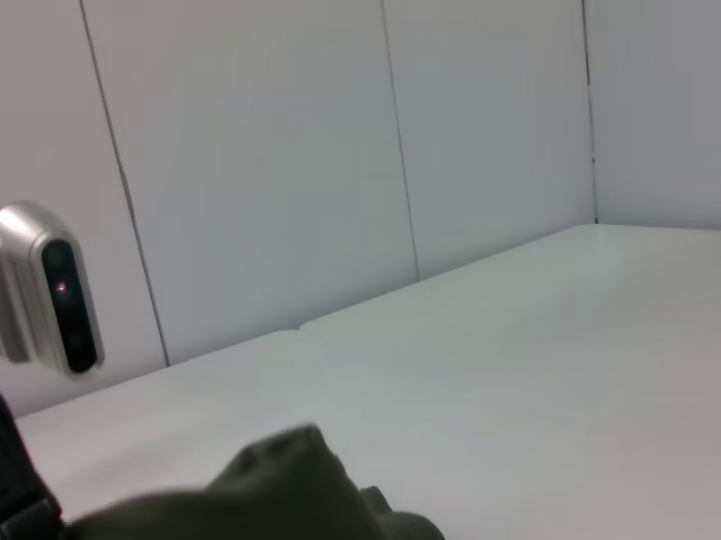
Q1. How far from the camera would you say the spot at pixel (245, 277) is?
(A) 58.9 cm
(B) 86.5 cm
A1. B

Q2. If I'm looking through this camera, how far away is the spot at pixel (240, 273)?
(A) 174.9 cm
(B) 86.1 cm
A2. B

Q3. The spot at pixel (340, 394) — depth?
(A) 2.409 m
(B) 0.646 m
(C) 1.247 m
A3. B

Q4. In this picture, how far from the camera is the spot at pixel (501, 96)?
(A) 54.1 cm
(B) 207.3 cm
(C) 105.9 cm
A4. C

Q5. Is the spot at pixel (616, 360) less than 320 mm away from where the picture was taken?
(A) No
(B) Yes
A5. A

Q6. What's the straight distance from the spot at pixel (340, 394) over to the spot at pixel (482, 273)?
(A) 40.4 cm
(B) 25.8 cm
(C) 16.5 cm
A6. A

